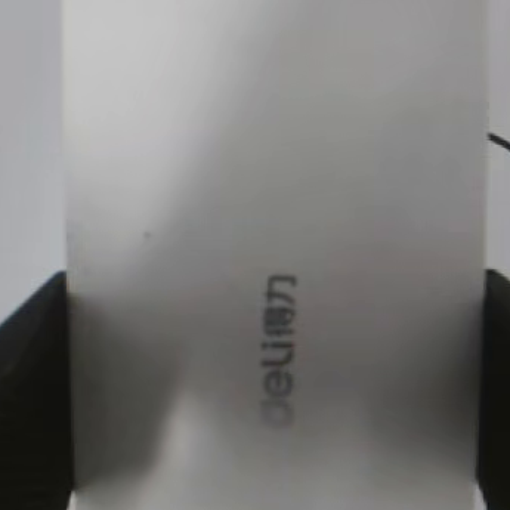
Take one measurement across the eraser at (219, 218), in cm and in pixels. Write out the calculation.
Real size ~ 5.9 cm
Edges: (67, 218), (484, 218)
Apparent size = 484 - 67 = 417 px
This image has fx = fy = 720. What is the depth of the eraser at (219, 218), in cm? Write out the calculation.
Distance from the camera = focal length * real size / apparent size = 720 * 5.9 / 417 = 10.2 cm
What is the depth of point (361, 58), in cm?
10.0
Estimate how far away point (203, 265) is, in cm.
10.2
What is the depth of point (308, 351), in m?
0.104
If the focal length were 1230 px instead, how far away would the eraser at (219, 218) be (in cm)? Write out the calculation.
Distance from the camera = focal length * real size / apparent size = 1230 * 5.9 / 417 = 17.4 cm
